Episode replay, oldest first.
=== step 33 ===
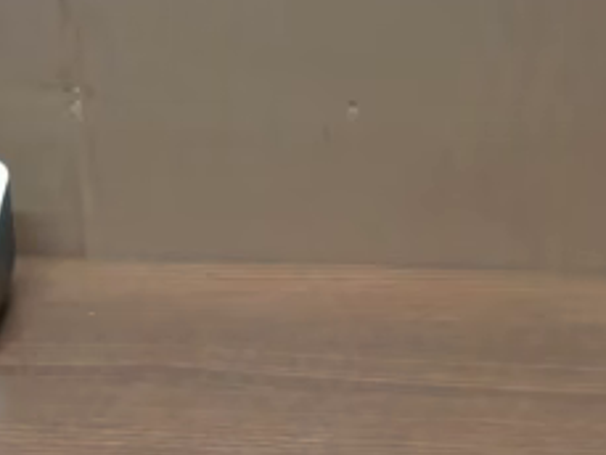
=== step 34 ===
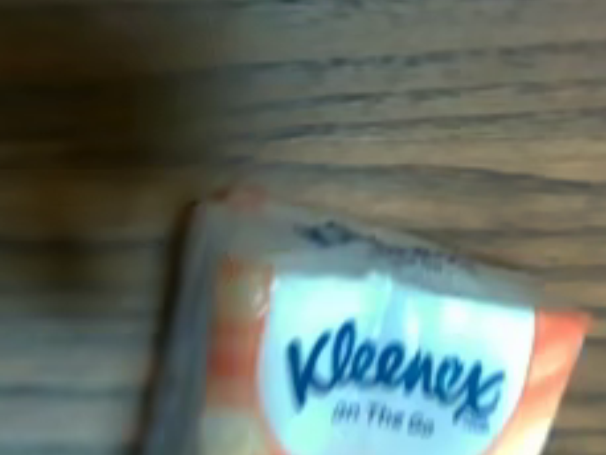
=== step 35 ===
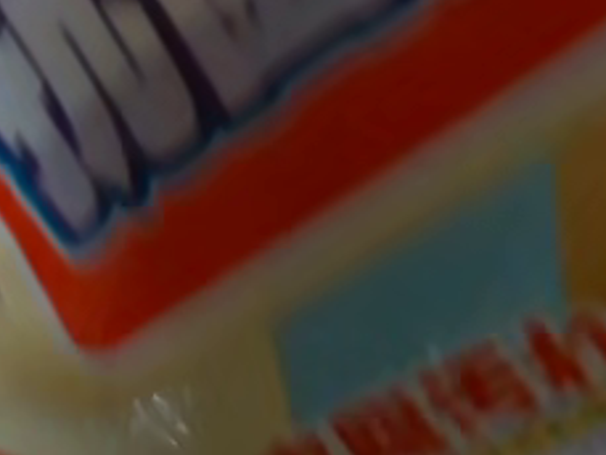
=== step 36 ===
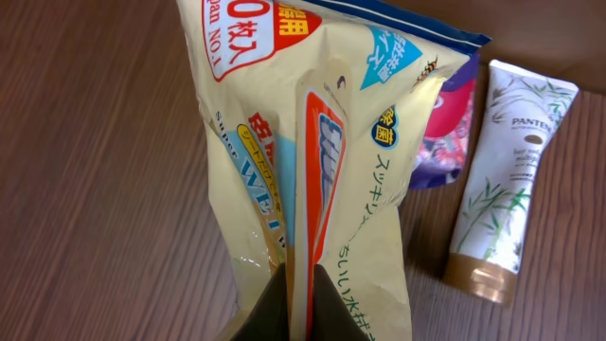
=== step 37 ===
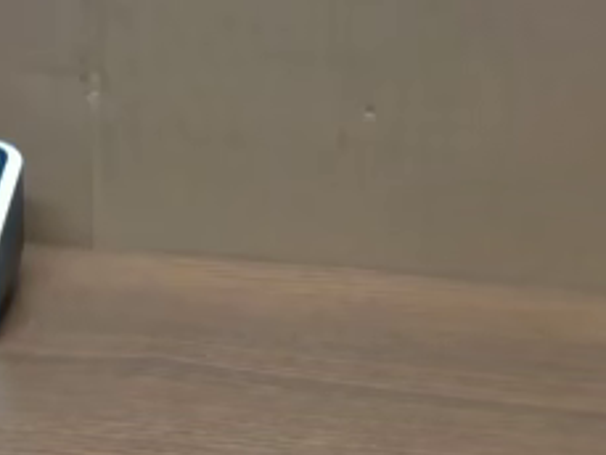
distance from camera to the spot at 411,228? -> 62.7 centimetres
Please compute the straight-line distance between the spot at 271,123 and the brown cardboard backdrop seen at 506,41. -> 16.6 centimetres
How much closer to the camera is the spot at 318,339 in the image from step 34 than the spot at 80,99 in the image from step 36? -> 20.2 centimetres
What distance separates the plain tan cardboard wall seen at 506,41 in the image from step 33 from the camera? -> 58.4 centimetres
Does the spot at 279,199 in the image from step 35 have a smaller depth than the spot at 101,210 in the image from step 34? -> yes
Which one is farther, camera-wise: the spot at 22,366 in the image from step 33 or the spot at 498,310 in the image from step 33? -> the spot at 498,310 in the image from step 33
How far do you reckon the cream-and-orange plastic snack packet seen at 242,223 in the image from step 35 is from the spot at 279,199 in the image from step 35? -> 0.5 centimetres
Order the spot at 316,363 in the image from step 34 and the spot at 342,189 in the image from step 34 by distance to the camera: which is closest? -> the spot at 316,363 in the image from step 34
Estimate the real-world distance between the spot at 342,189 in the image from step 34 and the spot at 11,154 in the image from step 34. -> 4.6 centimetres
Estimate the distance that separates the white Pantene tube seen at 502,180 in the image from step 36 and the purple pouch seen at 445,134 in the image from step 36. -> 7.5 centimetres
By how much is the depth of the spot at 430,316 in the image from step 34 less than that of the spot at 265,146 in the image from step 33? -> 51.2 centimetres
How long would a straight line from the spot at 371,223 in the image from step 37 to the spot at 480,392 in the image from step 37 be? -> 17.7 centimetres
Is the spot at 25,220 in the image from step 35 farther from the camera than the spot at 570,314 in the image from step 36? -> no
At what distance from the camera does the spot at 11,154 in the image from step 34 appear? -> 11.3 centimetres
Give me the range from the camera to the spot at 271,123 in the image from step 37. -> 60.7 centimetres
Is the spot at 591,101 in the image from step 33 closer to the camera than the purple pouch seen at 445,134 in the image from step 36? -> no
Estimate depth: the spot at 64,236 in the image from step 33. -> 64.5 centimetres
